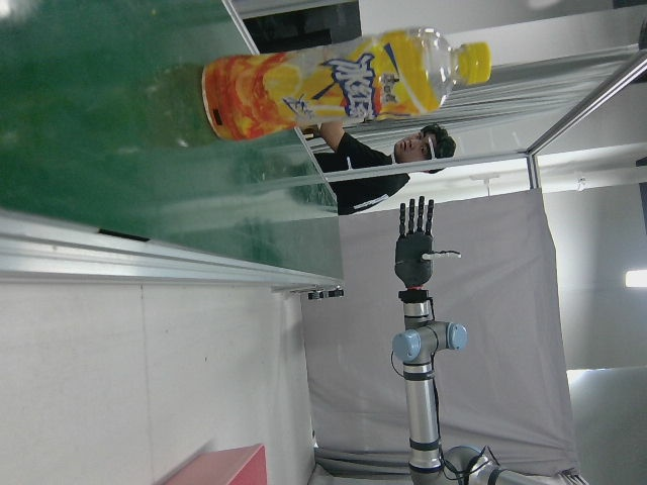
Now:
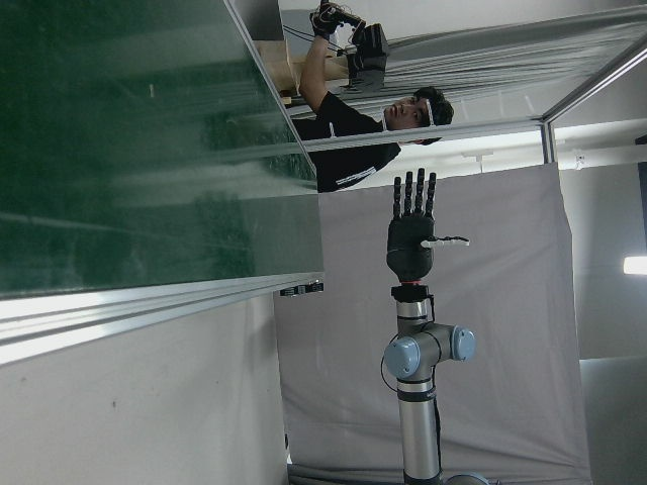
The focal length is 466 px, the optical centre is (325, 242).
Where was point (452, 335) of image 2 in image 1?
[447, 329]
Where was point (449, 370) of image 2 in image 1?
[451, 366]
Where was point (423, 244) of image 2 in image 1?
[423, 256]
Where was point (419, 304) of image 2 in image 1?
[421, 305]
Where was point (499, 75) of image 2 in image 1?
[501, 106]
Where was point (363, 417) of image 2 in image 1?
[378, 407]
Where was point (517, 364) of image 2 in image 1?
[510, 360]
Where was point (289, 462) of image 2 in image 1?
[316, 446]
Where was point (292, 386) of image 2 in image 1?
[317, 380]
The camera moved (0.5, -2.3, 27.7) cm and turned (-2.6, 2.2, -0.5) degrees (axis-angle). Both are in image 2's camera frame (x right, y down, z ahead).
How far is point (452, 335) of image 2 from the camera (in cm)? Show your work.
Same point in image 1: (447, 329)
Lens distortion: small
Corrected for the turn = (447, 329) rotated by (2.6, -2.2, 0.5) degrees = (427, 308)
Parallax in y = 308 - 335 = -27 px
Pixels from centre = 308 - 242 = 66 px
Depth = (focal length * move down - pixels from centre * move ahead) / parallax = (466 * (-2.3) - 66 * 27.7) / (-27) = (-1071.8 - 1828.2) / (-27) = -2900 / (-27) = 107.4 cm
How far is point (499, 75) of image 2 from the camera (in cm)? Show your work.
Same point in image 1: (501, 106)
Lens distortion: small
Corrected for the turn = (501, 106) rotated by (2.6, -2.2, 0.5) degrees = (484, 86)
Parallax in x = 484 - 499 = -15 px
Pixels from centre = 484 - 325 = 159 px
Depth = (focal length * move right - pixels from centre * move ahead) / parallax = (466 * 0.5 - 159 * 27.7) / (-15) = (233 - 4404.3) / (-15) = -4171.3 / (-15) = 278.1 cm
